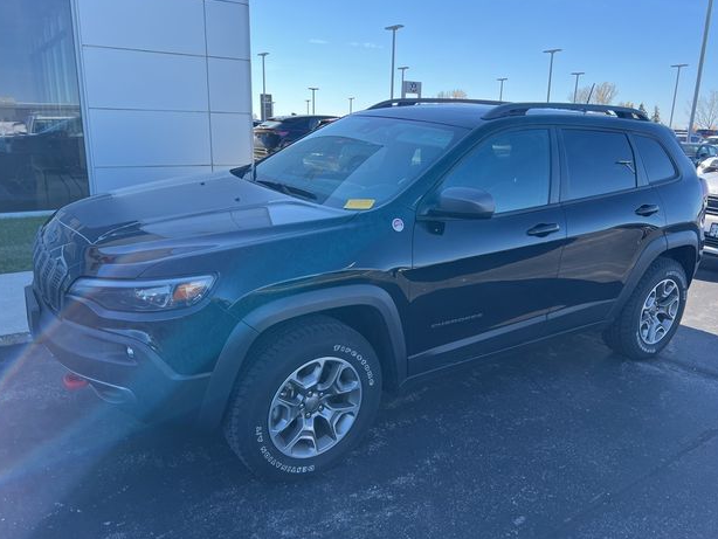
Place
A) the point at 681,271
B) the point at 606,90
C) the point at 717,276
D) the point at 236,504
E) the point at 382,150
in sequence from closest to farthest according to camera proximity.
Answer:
the point at 236,504 → the point at 382,150 → the point at 681,271 → the point at 717,276 → the point at 606,90

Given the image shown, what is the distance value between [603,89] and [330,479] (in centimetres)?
6696

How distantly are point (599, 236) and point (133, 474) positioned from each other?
3108mm

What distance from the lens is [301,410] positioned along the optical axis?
278 centimetres

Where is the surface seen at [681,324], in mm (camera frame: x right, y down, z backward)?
(3068, 523, -5404)

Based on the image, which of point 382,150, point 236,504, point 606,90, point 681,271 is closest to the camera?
point 236,504

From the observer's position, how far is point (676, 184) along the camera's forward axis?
4291 millimetres

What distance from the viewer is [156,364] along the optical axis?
233cm

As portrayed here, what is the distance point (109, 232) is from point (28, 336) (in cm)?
224

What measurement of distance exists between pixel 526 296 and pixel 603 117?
1538mm

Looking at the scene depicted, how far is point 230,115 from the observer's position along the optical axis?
10150 mm

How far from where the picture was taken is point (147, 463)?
294 cm

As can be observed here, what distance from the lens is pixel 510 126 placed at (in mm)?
3392

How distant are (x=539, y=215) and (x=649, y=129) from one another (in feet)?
5.13

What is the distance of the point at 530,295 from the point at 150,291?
2.20 m

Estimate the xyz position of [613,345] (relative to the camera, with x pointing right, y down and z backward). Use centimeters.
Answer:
(200, 60, -447)

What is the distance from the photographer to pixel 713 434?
11.3 ft

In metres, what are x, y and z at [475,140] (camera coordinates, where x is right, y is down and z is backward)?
(0.66, -0.73, -3.20)

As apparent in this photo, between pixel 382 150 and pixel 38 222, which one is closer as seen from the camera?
pixel 382 150

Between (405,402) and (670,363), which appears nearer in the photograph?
(405,402)

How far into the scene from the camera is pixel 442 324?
3.10 m

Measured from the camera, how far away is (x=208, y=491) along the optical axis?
9.04ft

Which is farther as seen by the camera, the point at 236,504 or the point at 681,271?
the point at 681,271
